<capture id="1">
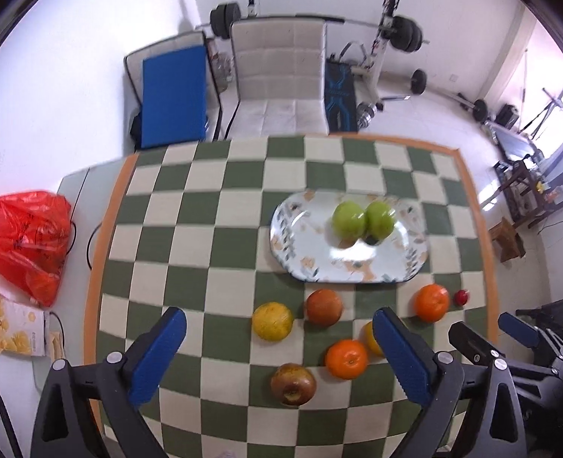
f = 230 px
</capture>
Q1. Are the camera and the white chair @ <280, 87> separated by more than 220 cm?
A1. No.

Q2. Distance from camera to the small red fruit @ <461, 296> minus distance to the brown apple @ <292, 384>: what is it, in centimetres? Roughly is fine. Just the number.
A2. 6

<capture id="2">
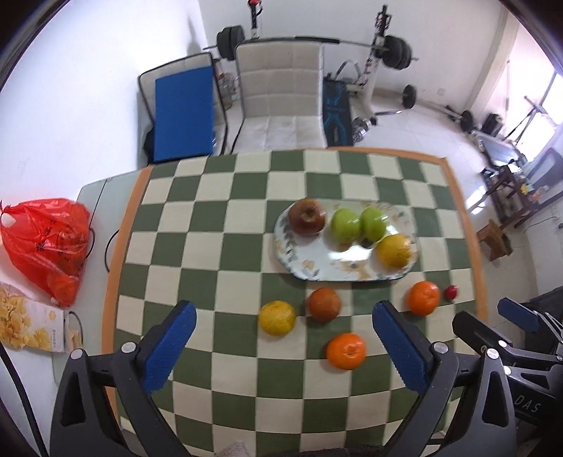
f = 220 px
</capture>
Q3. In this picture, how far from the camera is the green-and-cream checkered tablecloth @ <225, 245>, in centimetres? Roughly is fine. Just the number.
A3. 40

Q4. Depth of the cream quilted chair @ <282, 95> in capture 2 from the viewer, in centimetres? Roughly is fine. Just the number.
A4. 88

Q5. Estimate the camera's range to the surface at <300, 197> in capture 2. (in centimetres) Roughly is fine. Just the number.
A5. 43

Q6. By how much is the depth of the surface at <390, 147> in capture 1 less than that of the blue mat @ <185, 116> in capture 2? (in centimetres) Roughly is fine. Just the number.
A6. 32

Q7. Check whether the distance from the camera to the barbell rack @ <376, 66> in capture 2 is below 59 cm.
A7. No.

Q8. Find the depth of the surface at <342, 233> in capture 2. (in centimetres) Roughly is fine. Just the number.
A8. 35

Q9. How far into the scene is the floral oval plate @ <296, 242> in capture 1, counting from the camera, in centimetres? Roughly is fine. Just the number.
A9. 37

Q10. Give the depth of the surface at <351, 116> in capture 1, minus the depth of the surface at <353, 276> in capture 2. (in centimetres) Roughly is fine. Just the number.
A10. 97

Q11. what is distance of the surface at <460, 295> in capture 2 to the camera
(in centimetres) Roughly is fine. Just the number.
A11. 33

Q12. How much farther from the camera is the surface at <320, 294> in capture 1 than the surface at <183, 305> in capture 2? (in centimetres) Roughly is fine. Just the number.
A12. 20

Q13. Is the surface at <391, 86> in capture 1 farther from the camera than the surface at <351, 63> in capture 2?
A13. Yes.

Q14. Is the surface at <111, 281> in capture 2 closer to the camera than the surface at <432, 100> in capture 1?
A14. Yes.

